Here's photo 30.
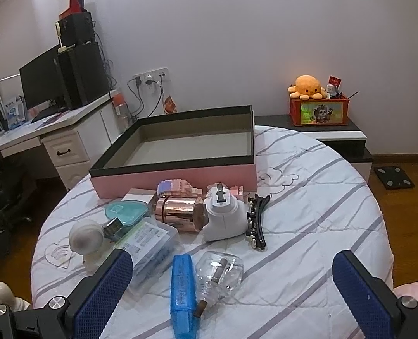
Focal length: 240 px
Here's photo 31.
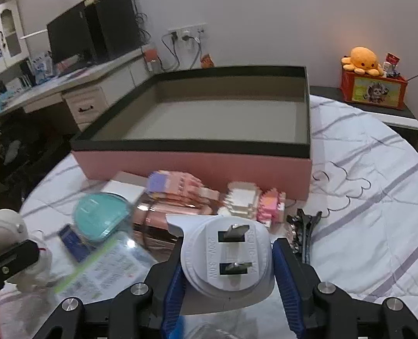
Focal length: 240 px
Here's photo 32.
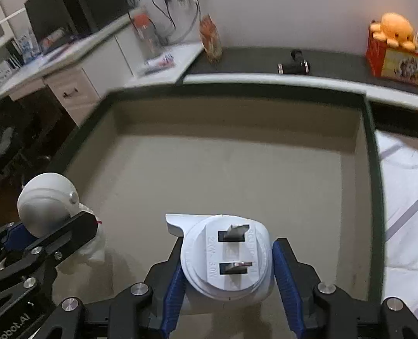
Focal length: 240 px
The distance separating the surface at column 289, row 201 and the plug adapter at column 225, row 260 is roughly 10.8 centimeters.
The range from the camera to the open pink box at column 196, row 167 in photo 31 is 21.8 centimeters.
